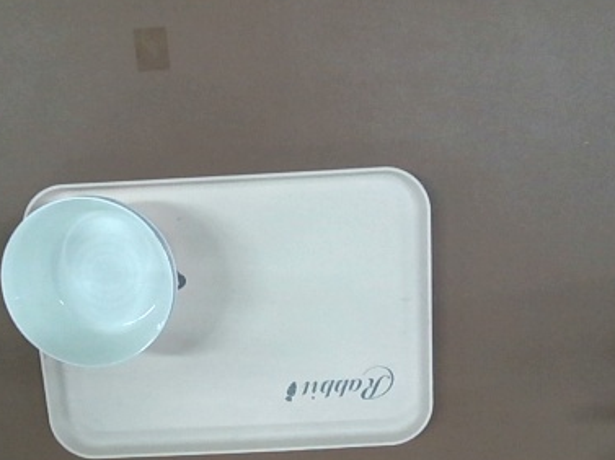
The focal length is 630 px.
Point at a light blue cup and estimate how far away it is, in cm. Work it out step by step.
Location: (88, 276)
Opposite edges: (2, 282), (176, 282)
Span in pixels = 176 − 2 = 174 px
Physical span ≈ 11.9 cm
Depth = focal length × physical span ÷ span in pixels = 630 × 11.9 ÷ 174 = 43.1 cm
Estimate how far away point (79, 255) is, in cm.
47.3
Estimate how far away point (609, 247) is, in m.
0.489
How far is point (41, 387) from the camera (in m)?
0.512
